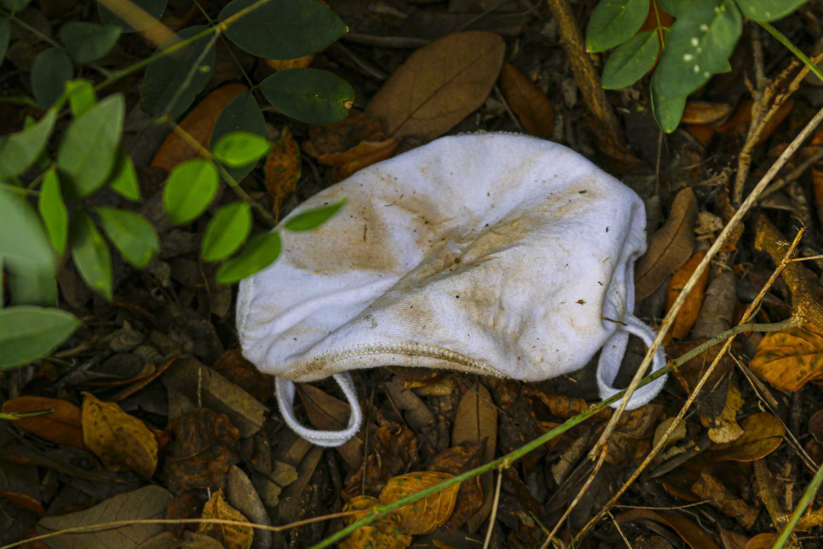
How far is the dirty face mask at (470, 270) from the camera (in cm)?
60.2
